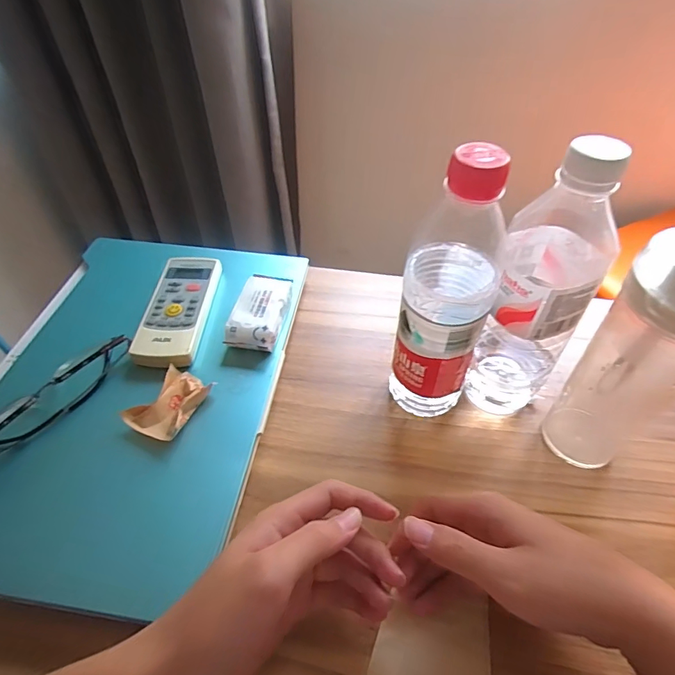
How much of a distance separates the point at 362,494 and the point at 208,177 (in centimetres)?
121.4

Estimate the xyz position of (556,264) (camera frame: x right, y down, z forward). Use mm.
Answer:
(162, -54, 328)

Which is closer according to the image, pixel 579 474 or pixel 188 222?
pixel 579 474

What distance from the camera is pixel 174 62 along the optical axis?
1.030 meters

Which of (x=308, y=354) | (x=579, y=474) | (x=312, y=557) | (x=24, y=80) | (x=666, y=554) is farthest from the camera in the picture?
(x=24, y=80)

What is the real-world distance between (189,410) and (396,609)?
20.9 centimetres

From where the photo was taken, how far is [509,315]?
0.306 m

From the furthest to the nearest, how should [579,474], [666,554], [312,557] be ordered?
1. [579,474]
2. [666,554]
3. [312,557]

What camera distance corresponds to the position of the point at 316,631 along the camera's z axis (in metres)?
0.278

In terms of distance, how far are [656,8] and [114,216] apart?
4.825 ft

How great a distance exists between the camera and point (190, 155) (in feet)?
3.917

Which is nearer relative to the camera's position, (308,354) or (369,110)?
(308,354)

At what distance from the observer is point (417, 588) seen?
0.947 feet

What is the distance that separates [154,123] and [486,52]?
34.59 inches

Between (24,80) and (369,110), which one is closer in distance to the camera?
(24,80)

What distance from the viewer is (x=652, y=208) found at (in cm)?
133.4

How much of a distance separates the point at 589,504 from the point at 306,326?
29.3 centimetres

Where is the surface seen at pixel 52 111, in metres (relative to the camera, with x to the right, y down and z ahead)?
(-0.672, -0.533, 1.042)

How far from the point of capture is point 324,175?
1.315m

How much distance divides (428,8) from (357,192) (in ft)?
1.617

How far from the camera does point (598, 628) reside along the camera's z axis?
22.5 cm

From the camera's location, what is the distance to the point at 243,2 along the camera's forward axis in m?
0.835

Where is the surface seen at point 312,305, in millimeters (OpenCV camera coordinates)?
(-27, -35, 482)
